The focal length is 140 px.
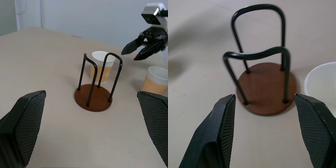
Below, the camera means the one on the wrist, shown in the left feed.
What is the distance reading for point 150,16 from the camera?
13.44 inches

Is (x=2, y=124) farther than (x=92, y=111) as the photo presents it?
No

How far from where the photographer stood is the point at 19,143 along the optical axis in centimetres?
6.1

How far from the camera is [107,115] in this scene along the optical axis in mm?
335

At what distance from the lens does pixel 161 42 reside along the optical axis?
1.181ft

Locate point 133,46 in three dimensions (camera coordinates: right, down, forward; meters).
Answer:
(0.140, -0.108, 0.398)

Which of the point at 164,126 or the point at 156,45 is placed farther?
the point at 156,45

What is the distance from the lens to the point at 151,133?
0.285ft

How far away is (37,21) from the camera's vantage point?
987mm

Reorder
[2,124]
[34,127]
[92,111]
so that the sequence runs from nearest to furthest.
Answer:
[2,124] → [34,127] → [92,111]

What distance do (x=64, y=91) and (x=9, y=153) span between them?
32.9 cm

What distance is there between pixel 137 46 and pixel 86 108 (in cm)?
23.5

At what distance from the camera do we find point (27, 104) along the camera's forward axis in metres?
0.07

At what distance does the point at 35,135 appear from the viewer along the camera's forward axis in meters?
0.08

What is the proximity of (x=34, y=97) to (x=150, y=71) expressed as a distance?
349 mm

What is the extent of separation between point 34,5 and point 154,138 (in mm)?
1093

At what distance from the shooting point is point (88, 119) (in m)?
0.32

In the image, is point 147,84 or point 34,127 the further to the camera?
point 147,84

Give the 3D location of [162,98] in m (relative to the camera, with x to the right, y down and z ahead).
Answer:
(0.045, 0.008, 0.080)

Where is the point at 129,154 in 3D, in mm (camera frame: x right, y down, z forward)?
(87, 135, 264)

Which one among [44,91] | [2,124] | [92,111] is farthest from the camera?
[92,111]

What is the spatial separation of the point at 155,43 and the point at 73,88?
0.25 metres

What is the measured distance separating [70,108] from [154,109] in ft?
0.89
